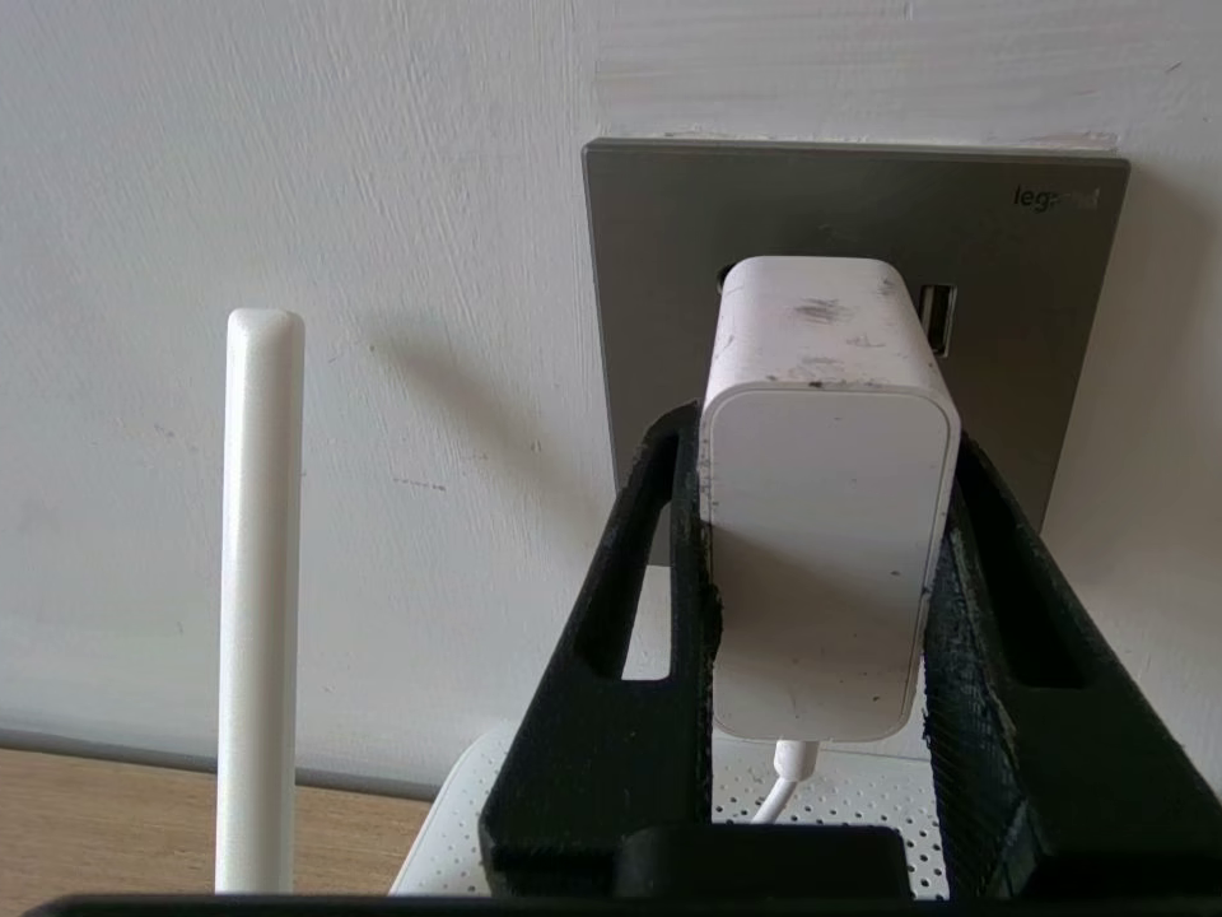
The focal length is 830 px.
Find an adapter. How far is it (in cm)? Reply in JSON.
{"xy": [826, 510], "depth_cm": 10.2}
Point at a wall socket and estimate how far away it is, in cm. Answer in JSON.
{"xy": [1015, 317], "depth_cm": 13.2}
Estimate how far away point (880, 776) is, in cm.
19.1
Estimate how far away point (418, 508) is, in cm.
18.4
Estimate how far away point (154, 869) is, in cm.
22.1
